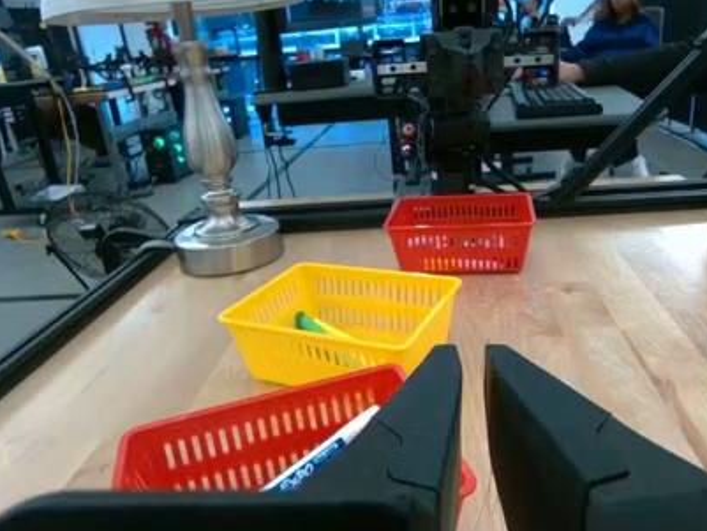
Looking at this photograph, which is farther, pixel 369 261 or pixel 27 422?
pixel 369 261

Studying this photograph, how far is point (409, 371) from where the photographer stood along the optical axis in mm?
394

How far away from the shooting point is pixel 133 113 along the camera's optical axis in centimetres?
426.4

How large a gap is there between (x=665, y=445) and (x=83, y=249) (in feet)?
9.08

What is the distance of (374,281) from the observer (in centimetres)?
48.4

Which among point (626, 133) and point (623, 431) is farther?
point (626, 133)

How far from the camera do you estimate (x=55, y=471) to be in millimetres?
386

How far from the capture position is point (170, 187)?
4010 mm

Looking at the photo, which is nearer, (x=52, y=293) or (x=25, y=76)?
(x=52, y=293)

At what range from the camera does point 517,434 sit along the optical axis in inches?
3.14

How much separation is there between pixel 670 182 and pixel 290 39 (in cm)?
77.8

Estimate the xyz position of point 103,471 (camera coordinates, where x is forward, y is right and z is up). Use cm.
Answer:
(37.9, -15.8, -13.1)

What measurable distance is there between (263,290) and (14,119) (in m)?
4.32

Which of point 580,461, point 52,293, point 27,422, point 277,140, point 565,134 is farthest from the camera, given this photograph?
point 52,293

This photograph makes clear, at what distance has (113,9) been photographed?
0.53 m

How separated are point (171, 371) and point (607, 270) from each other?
0.42 metres

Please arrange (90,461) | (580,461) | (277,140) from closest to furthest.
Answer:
(580,461), (90,461), (277,140)

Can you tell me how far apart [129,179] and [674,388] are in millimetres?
4086

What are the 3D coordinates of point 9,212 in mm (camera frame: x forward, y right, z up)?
(3971, -2248, 348)

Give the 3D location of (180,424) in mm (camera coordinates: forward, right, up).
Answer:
(319, -93, -86)

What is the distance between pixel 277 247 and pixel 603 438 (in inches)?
25.93

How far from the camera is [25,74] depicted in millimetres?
3849

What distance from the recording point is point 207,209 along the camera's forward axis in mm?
711
